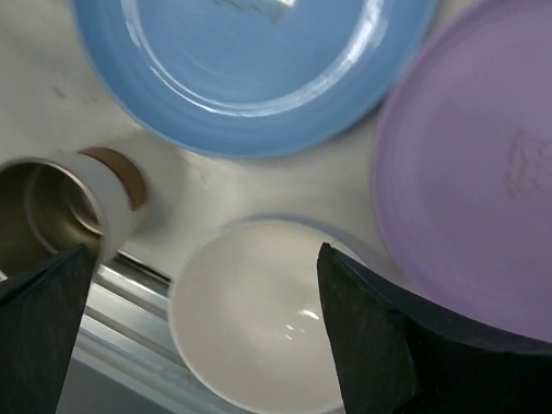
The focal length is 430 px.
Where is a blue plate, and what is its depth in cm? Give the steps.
Position in the image: (244, 50)
Endpoints: (86, 50), (414, 50)
Size in pixels = 414 - 86 = 328 px
Physical size ≈ 18.2 cm
Depth = focal length × physical size / size in pixels = 430 × 18.2 / 328 = 23.9 cm
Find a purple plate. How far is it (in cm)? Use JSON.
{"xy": [465, 185], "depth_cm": 25.0}
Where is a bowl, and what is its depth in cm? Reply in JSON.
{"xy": [246, 315], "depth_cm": 29.7}
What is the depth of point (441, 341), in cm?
7.1
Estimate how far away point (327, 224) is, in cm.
27.7
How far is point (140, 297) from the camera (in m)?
0.316
